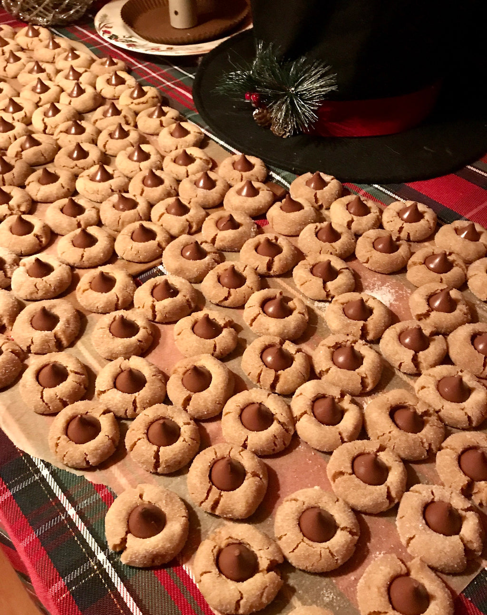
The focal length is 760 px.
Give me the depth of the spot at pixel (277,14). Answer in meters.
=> 0.603 meters.
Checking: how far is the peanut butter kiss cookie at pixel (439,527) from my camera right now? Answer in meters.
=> 0.426 meters.
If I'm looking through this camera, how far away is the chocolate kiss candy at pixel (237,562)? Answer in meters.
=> 0.406 meters.
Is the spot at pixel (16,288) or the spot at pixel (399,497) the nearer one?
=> The spot at pixel (399,497).
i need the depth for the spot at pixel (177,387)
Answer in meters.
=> 0.489 meters.
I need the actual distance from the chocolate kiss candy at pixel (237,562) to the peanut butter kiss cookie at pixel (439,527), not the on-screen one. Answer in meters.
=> 0.116 meters.
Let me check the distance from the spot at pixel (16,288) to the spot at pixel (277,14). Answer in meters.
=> 0.296 meters.
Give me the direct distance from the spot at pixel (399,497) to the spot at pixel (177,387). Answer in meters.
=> 0.153 meters.
